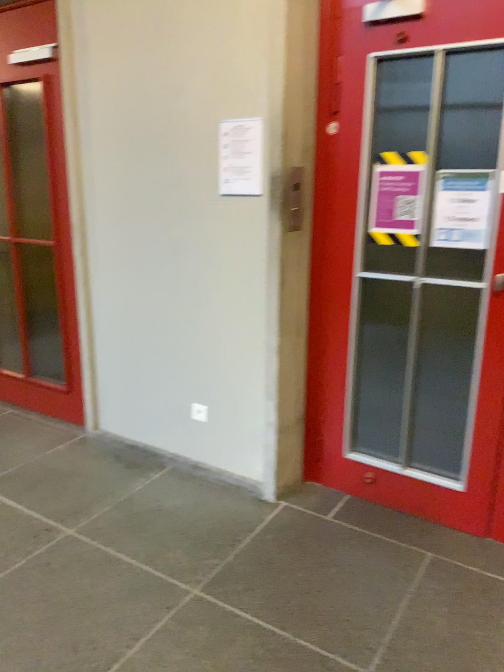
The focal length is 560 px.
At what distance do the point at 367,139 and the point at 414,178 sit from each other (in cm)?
25

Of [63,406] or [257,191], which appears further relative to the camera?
[63,406]

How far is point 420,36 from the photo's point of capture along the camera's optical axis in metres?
2.12

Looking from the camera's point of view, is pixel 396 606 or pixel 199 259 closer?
pixel 396 606

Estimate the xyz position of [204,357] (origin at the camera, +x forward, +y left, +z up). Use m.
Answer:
(2.73, 0.23, -0.14)

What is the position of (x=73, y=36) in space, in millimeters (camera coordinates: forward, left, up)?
(2748, 871, 1433)

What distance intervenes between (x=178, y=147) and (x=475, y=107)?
2748 mm

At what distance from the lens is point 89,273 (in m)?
3.04

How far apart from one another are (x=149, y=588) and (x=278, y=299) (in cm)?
126

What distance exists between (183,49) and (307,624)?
91.7 inches

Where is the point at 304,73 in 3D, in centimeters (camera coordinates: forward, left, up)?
(224, -21, 102)

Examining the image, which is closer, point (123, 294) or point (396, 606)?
point (396, 606)

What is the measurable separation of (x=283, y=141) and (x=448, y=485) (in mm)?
1623

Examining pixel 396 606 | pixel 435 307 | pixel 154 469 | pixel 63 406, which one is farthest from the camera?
pixel 435 307

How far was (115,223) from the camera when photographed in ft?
9.39

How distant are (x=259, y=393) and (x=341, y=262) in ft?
2.31

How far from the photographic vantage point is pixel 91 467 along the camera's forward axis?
9.61 feet

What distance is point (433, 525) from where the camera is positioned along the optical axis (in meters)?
2.47

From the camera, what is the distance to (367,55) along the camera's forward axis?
2225 millimetres

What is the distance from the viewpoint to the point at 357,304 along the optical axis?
2.52m

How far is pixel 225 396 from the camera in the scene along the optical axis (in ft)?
8.90

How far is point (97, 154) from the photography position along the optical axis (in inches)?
112

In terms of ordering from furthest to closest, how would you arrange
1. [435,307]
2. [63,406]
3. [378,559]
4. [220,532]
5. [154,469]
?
[435,307]
[63,406]
[154,469]
[220,532]
[378,559]
